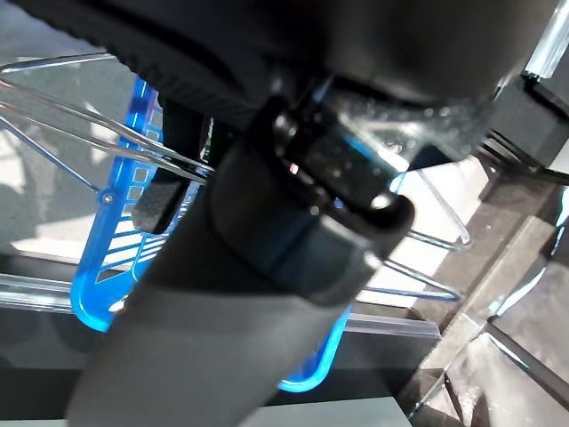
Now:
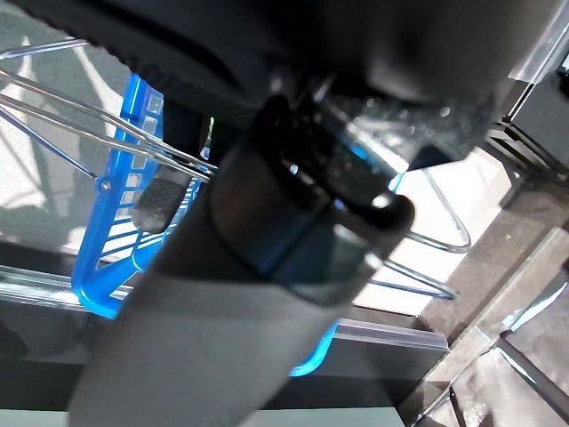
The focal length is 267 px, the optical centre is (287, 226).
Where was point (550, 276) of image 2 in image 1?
[529, 261]
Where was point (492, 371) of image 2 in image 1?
[483, 355]
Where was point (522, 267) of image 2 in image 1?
[502, 254]
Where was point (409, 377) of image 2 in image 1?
[405, 366]
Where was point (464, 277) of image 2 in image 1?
[451, 268]
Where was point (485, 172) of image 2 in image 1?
[464, 168]
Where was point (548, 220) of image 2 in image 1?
[523, 209]
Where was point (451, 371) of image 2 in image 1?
[444, 358]
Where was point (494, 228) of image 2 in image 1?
[476, 220]
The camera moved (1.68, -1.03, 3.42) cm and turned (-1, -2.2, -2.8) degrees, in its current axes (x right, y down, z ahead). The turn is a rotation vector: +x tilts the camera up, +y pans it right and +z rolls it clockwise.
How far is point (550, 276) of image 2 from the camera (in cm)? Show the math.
Match in image 1: (529, 261)
Lens distortion: small
With the camera's turn undone = (529, 261) rotated by (1, 2.2, 2.8) degrees = (546, 270)
Shift in y = 270 - 276 = -6 px, too small to triangulate
Depth by eye ≈ 74.5 cm
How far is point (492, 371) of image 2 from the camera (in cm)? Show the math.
Match in image 1: (483, 355)
Lens distortion: small
With the camera's turn undone = (483, 355) rotated by (1, 2.2, 2.8) degrees = (491, 363)
Shift in y = 363 - 371 = -8 px, too small to triangulate
Depth by eye ≈ 83.2 cm
